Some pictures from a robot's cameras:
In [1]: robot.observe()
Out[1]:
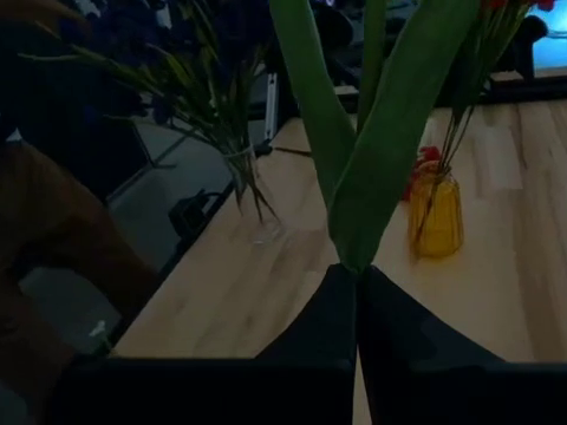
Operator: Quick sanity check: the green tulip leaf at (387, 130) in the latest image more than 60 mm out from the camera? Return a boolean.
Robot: True
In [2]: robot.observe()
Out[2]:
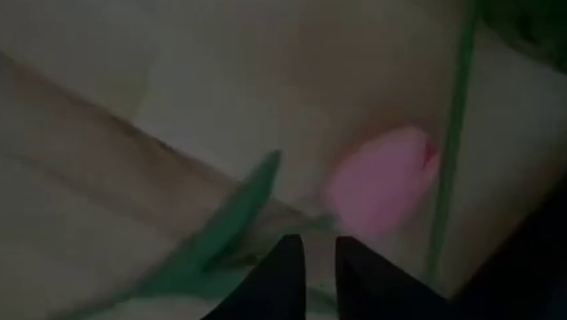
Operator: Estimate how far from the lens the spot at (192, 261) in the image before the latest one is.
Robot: Looks like 565 mm.
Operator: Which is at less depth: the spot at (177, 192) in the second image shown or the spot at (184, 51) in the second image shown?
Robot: Pretty sure it's the spot at (184, 51) in the second image shown.
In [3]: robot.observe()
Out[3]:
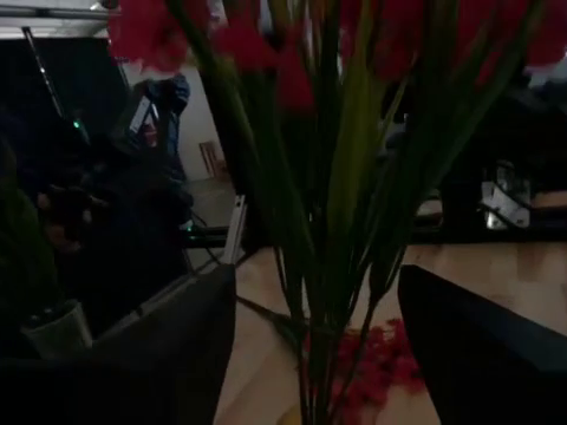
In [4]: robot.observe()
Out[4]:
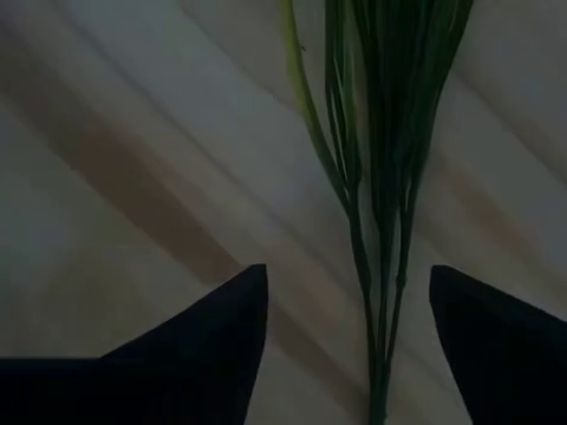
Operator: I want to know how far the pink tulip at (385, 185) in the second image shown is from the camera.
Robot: The pink tulip at (385, 185) in the second image shown sits about 169 mm away.
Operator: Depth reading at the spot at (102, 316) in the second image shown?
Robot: I'd say 234 mm.
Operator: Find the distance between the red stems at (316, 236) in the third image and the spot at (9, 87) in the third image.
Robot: About 2439 mm apart.
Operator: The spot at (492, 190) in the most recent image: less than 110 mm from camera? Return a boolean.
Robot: False
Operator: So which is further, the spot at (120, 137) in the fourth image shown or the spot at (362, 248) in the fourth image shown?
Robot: The spot at (120, 137) in the fourth image shown is further away.
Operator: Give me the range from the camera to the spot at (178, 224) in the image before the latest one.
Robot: 877 mm.
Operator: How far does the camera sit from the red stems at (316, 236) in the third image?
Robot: About 114 mm from the camera.
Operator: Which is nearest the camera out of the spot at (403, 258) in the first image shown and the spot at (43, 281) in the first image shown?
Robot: The spot at (403, 258) in the first image shown is nearer.
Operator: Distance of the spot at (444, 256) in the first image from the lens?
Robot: Approximately 448 mm.
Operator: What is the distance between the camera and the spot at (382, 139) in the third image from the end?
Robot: 169 mm or so.
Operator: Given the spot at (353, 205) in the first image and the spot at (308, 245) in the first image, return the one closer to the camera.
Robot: The nearer one is the spot at (353, 205) in the first image.
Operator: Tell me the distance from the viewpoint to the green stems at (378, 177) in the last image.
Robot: About 152 mm from the camera.
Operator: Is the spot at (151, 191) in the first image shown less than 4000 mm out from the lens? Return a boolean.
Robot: True
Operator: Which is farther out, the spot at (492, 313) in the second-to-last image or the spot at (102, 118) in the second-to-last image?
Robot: My answer is the spot at (102, 118) in the second-to-last image.
